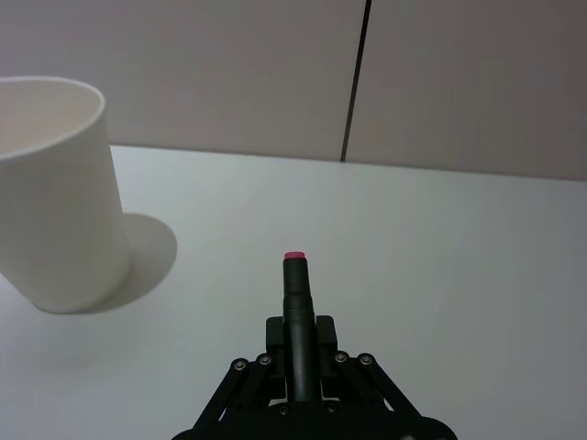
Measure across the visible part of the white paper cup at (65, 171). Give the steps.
Actual span ≈ 13.9 cm
Edges: (65, 79), (65, 312)
Span in the image = 312 - 79 = 233 px
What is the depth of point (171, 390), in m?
0.199
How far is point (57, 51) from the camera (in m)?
0.299
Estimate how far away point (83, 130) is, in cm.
15.8
